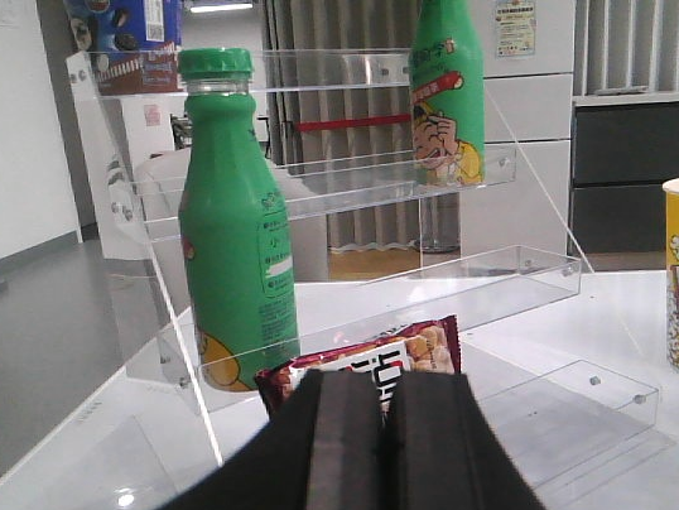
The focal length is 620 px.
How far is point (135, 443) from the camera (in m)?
0.530
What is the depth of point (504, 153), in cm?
58.0
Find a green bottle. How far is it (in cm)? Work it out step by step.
Location: (232, 215)
Edges: (213, 48), (253, 388)
Size in pixels = √((253 − 213)² + (388 − 48)²) = 342 px
Physical size ≈ 19.9 cm
Distance = focal length × physical size ÷ size in pixels = 620 × 19.9 ÷ 342 = 36.1 cm
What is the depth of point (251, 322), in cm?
37.7
